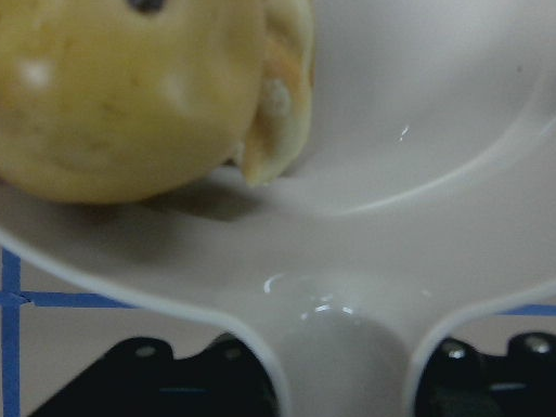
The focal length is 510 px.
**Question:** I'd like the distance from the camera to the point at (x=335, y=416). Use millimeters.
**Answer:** The depth is 115 millimeters.

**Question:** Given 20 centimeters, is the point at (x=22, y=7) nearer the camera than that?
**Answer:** yes

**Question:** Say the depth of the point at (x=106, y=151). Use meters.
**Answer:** Depth: 0.108 meters.

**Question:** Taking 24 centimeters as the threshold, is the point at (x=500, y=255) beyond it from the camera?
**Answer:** no

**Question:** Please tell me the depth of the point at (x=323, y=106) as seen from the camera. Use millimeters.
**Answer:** About 183 millimeters from the camera.

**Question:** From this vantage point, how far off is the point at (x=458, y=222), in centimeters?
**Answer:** Depth: 16.2 centimeters.

